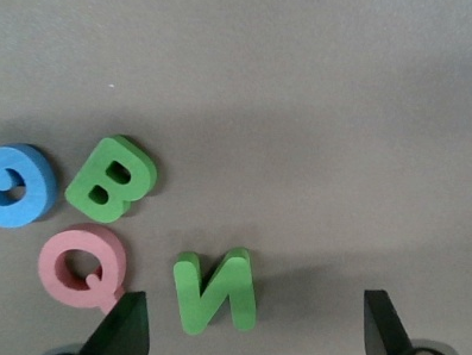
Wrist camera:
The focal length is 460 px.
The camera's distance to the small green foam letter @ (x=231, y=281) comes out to 7 inches.
